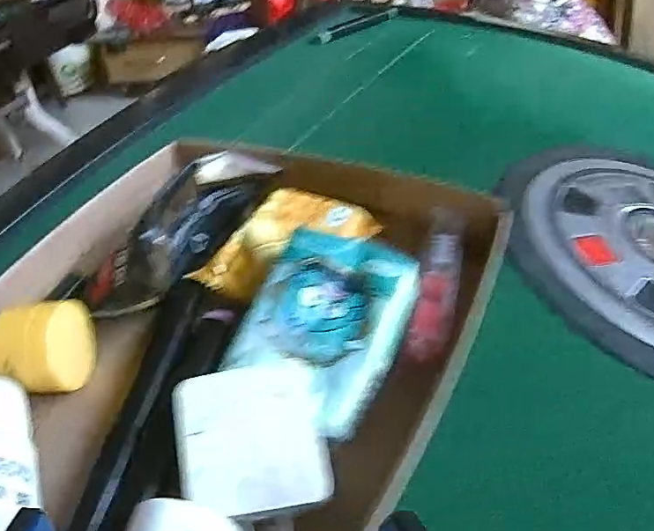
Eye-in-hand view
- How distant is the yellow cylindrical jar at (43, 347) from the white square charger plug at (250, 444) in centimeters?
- The direct distance between the white square charger plug at (250, 444) and the yellow cylindrical jar at (43, 347) works out to 9.5 cm.
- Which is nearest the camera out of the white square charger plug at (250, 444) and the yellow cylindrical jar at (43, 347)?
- Of the white square charger plug at (250, 444) and the yellow cylindrical jar at (43, 347), the shallower in depth is the white square charger plug.
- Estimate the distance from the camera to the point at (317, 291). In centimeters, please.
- The distance from the camera to the point at (317, 291) is 20.8 cm.
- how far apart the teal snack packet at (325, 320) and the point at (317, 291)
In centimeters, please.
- Measured point to point, the teal snack packet at (325, 320) and the point at (317, 291) are 1.2 cm apart.
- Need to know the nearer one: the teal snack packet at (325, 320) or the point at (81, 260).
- Of the teal snack packet at (325, 320) and the point at (81, 260), the shallower in depth is the teal snack packet at (325, 320).
